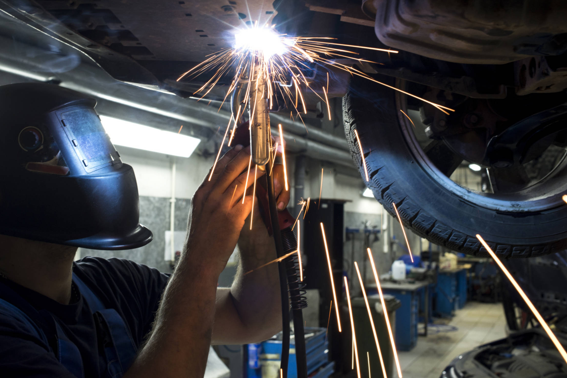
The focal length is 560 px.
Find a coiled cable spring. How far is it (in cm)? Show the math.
Location: (293, 271)
Endpoints: (287, 228), (299, 309)
Size in pixels = √((299 − 287)² + (309 − 228)²) = 82 px
True size ≈ 11.5 cm
Depth = focal length × true size ÷ size in pixels = 560 × 11.5 ÷ 82 = 78.5 cm
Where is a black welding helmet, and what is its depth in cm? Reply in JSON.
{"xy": [37, 171], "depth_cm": 78.6}
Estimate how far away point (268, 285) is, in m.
0.917
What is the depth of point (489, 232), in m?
0.898
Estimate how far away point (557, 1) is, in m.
0.621
